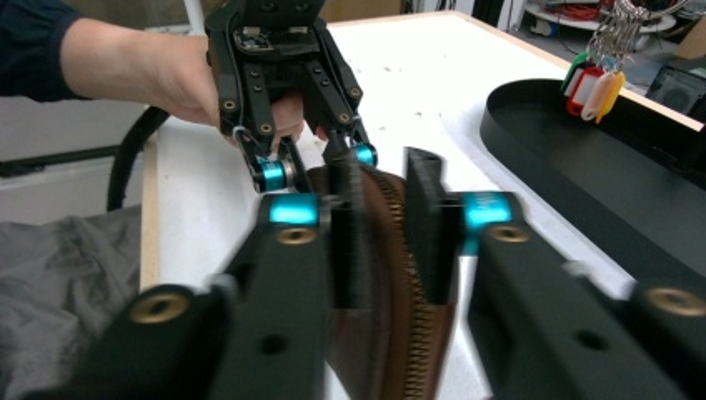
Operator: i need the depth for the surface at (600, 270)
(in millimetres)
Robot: It's about 234 mm away.
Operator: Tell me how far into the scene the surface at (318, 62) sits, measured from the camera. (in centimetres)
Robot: The depth is 22.1 cm.
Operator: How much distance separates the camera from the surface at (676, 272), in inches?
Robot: The camera is 8.1 in from the surface at (676, 272).
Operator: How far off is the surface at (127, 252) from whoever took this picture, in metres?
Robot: The camera is 0.360 m from the surface at (127, 252).
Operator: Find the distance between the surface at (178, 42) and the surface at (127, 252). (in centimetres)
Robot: 22.2 cm or so.
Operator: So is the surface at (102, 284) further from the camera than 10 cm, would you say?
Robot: yes
